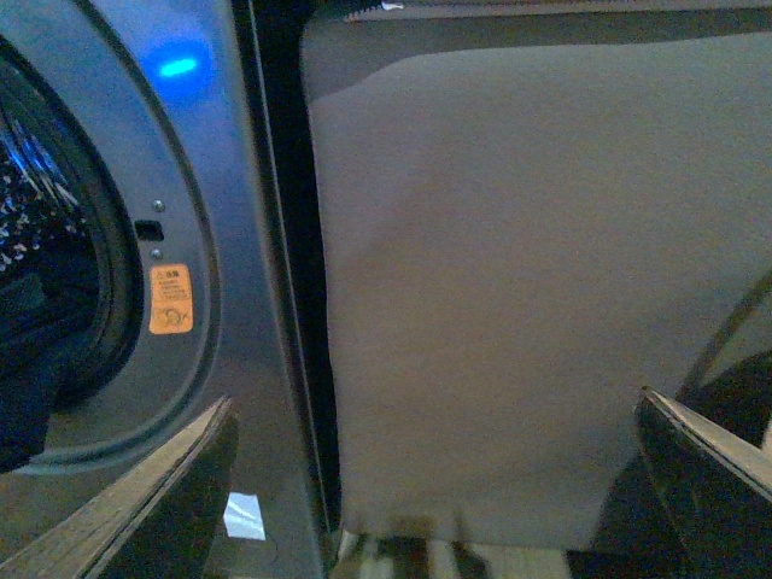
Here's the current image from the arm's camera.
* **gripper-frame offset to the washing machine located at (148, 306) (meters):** 0.167 to the left; 0.097 down; 0.196 forward
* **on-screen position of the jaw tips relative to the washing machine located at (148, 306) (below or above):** below
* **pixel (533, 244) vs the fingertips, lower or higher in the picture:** higher
